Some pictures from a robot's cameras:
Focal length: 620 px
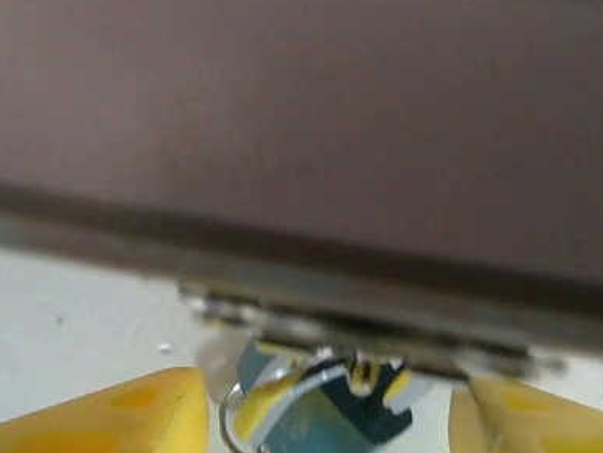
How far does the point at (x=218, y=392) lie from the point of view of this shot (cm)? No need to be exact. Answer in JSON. {"answer_cm": 12}
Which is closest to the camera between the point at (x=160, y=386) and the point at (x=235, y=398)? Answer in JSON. {"answer": "point at (x=160, y=386)"}
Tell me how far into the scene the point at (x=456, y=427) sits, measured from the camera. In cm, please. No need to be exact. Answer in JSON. {"answer_cm": 9}
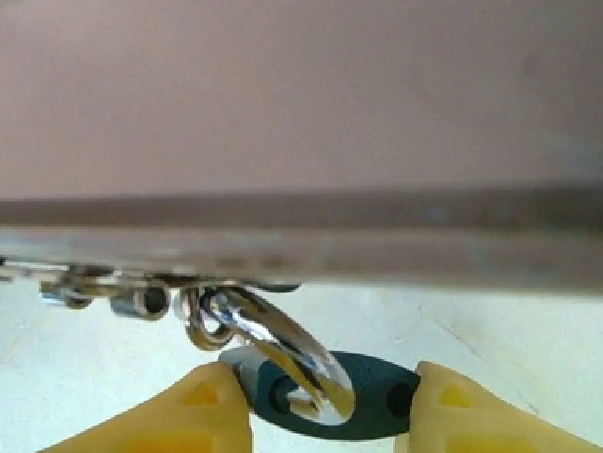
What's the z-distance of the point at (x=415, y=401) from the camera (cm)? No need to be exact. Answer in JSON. {"answer_cm": 8}
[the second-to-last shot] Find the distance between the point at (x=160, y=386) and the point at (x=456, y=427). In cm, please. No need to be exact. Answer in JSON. {"answer_cm": 4}
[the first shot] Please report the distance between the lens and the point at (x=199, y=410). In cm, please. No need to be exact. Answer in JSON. {"answer_cm": 9}
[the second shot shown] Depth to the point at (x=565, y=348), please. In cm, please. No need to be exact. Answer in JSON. {"answer_cm": 10}
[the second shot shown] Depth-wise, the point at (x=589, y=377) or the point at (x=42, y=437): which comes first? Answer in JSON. {"answer": "point at (x=589, y=377)"}
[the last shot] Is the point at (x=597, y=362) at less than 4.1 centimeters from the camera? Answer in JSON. {"answer": false}
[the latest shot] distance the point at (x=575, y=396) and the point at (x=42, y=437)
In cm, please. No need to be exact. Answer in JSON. {"answer_cm": 15}
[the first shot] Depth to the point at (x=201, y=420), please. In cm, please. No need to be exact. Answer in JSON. {"answer_cm": 9}
